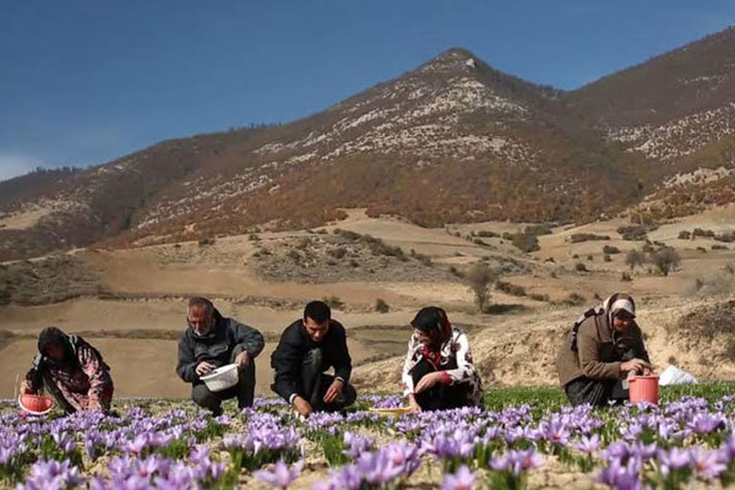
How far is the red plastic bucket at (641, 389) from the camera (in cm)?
763.3
